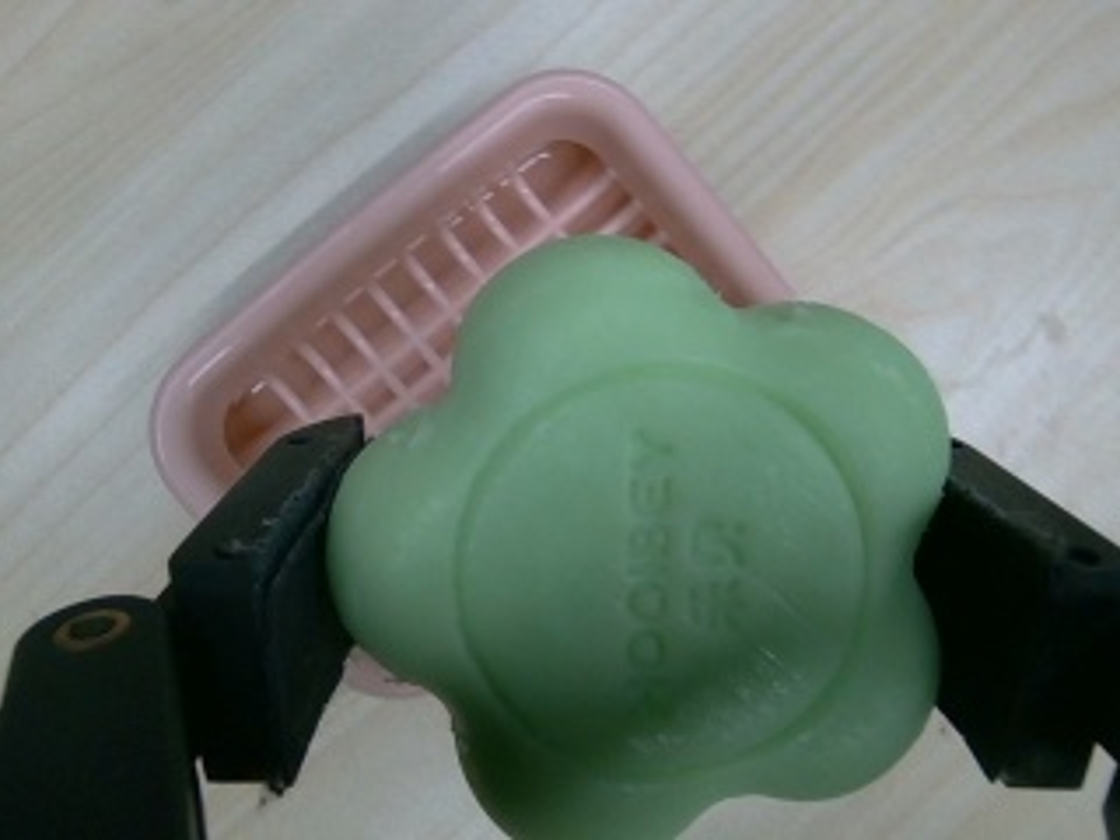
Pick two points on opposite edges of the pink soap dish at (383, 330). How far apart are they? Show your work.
Actual size: about 11.2 cm
Edge pixels: (173, 368), (694, 173)
Apparent size = sqrt((694 - 173)^2 + (368 - 173)^2) = 556 px
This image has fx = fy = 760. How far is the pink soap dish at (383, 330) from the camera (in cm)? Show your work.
Distance from the camera = focal length * actual size / apparent size = 760 * 11.2 / 556 = 15.3 cm
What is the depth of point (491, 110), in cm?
15.3
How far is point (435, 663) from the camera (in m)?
0.074
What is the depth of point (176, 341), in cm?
18.0
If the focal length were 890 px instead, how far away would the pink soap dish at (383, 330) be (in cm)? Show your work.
Distance from the camera = focal length * actual size / apparent size = 890 * 11.2 / 556 = 17.9 cm
